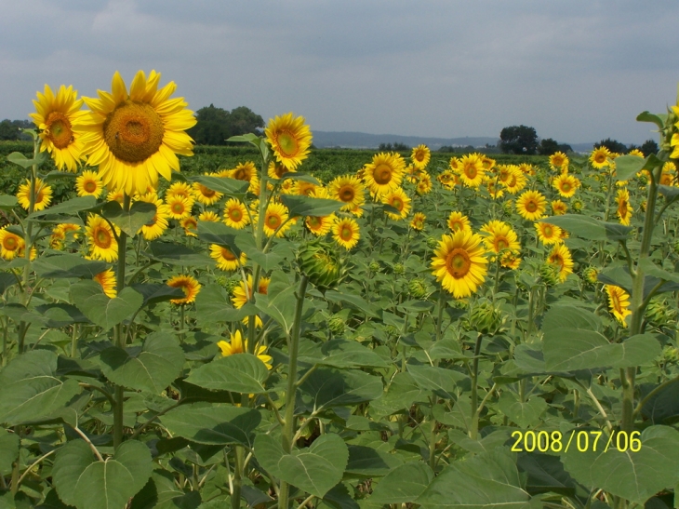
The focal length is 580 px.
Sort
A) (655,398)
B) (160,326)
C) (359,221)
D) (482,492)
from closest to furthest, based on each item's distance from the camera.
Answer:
(482,492), (655,398), (160,326), (359,221)

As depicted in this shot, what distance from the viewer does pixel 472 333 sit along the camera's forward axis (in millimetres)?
2820

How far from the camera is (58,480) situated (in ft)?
4.60

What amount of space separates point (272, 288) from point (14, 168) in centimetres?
1374

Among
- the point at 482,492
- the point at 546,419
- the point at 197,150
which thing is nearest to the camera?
the point at 482,492

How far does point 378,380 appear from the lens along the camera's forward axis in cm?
147

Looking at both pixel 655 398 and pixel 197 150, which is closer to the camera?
pixel 655 398

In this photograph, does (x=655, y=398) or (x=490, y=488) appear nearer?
(x=490, y=488)

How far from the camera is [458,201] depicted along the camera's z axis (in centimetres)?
778

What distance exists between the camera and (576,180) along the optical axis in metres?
7.84

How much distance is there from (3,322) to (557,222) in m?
2.34

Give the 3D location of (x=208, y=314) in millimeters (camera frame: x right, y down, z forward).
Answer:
(-386, 176, 1710)

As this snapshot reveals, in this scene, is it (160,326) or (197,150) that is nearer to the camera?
(160,326)

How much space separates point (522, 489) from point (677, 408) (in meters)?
0.48

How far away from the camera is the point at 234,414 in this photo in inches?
55.8

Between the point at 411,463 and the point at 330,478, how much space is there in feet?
1.24

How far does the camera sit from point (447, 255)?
3076mm

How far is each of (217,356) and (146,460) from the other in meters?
0.50

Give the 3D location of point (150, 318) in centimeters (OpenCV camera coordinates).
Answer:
(-129, 44, 396)

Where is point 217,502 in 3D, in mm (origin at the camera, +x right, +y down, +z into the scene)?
(-291, 591, 1380)

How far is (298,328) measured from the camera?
1301mm

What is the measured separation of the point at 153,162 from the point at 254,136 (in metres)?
0.40

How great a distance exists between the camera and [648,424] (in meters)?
1.45
